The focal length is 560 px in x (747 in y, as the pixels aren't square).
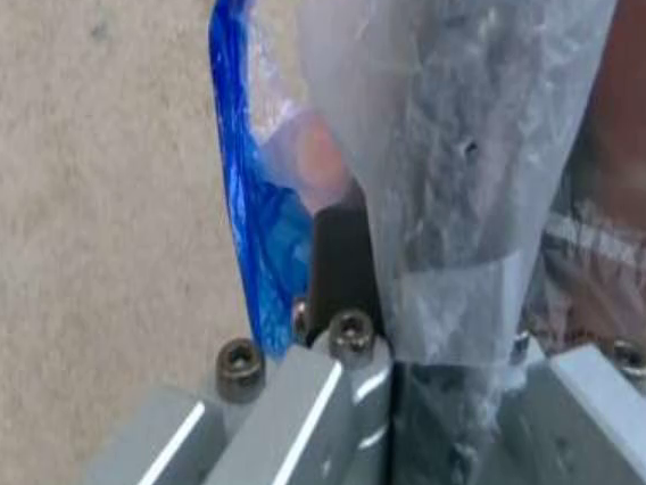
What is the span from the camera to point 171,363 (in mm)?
442

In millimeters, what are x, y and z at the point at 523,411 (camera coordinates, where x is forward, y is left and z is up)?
(93, -34, -21)

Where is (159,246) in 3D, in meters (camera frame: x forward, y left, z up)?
(0.439, 0.127, -0.001)

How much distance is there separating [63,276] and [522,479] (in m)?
0.400

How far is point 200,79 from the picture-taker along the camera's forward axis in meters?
0.445

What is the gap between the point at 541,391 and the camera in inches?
3.45

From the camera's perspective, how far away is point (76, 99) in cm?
42.4

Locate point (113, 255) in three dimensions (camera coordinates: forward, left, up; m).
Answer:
(0.432, 0.161, -0.007)

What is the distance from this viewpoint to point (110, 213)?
1.414 feet

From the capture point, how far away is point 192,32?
0.443m

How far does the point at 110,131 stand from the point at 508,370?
1.304ft

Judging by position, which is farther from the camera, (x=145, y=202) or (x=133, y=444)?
(x=145, y=202)

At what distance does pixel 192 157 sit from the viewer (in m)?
0.444

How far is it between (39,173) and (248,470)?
0.406m

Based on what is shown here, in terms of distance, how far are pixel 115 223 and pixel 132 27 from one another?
11.6 centimetres

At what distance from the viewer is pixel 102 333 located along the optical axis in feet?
1.412

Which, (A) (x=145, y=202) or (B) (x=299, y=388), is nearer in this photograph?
(B) (x=299, y=388)

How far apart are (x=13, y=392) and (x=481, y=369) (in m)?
0.417

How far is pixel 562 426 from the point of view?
0.083 metres

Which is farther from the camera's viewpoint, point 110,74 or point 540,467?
point 110,74
